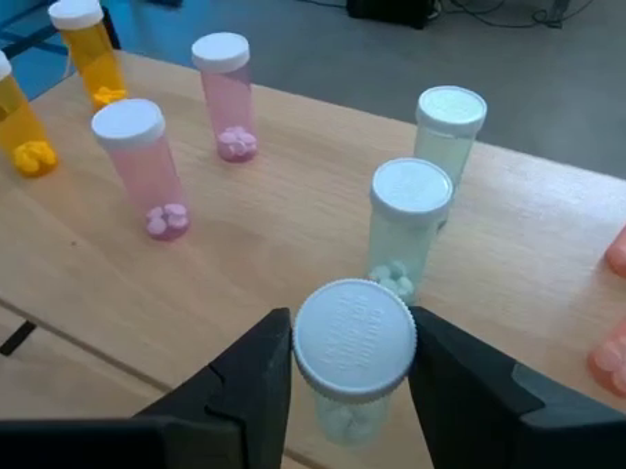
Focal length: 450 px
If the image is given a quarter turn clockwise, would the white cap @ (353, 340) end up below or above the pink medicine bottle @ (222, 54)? Below.
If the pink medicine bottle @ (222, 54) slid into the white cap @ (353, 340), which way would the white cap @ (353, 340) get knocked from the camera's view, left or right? Right.
